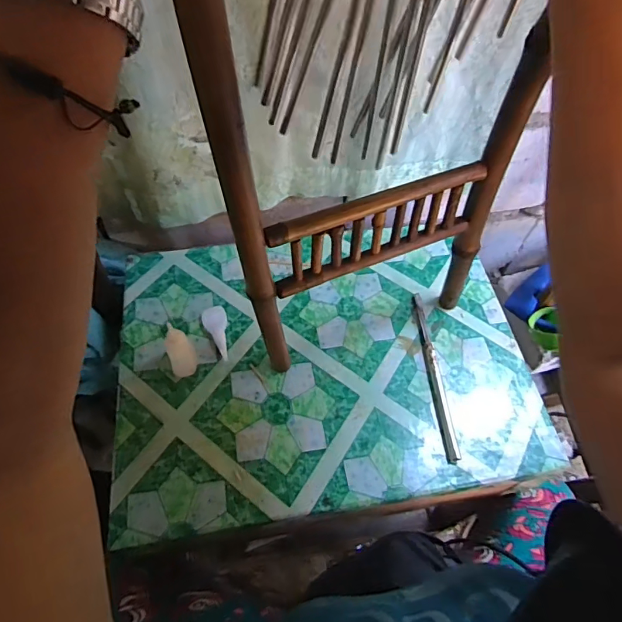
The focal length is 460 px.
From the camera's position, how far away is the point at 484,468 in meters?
0.552

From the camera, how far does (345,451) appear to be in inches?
21.93

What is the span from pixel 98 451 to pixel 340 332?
0.397m

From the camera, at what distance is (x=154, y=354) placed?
2.015 feet

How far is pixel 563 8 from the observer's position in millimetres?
247

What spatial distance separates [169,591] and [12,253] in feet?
1.688

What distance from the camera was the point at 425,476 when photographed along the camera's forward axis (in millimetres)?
544

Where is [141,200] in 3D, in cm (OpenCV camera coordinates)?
(-24.5, -16.1, 66.9)

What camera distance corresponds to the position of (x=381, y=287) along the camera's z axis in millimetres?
681

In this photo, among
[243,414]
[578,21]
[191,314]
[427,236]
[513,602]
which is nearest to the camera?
[578,21]

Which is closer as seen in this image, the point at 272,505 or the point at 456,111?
the point at 272,505

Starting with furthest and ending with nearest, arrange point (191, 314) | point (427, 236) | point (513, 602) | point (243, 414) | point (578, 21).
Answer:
point (191, 314)
point (243, 414)
point (427, 236)
point (513, 602)
point (578, 21)

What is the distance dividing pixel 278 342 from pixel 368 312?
0.167 metres

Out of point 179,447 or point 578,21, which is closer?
point 578,21

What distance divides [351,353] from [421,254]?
0.673ft

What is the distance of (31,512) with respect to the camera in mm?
186

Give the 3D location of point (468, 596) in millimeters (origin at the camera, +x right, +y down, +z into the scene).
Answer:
(104, 188, 305)

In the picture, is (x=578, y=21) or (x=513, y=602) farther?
(x=513, y=602)

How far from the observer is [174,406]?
573 mm

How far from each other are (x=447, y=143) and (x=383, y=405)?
40.7 centimetres

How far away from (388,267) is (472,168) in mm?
259

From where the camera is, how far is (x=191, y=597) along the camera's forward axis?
0.564 meters

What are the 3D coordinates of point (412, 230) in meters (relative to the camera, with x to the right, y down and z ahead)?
(0.108, -0.086, 0.492)
